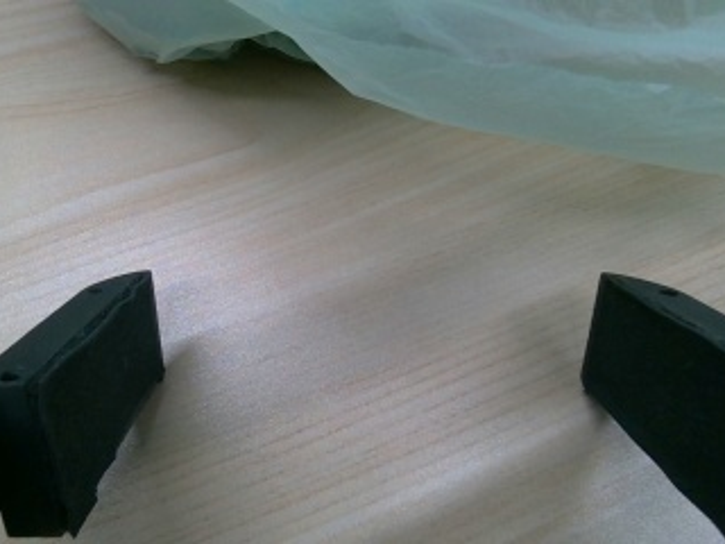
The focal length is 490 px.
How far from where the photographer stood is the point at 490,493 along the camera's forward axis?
0.095m

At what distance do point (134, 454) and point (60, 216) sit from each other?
62mm

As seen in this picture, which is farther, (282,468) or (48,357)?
(282,468)

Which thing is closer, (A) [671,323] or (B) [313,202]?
(A) [671,323]

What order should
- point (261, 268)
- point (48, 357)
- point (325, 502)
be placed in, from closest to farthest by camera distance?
point (48, 357) < point (325, 502) < point (261, 268)

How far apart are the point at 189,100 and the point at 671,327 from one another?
12.5 centimetres

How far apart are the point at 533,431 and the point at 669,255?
57 mm

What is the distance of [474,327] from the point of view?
11.0cm

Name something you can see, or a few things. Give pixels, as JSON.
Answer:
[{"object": "bag", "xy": [549, 69]}]

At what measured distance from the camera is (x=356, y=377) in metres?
0.103

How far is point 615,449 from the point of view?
100 millimetres

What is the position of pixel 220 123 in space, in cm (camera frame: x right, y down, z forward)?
(-3.9, -4.1, 13.2)

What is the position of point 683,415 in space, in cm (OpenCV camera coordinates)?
(4.5, 2.0, 7.2)

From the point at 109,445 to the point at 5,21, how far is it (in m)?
0.148

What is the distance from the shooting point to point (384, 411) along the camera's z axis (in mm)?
100

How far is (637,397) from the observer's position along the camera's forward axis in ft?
0.265

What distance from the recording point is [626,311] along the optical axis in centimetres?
8.2

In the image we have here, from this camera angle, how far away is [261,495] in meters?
0.092
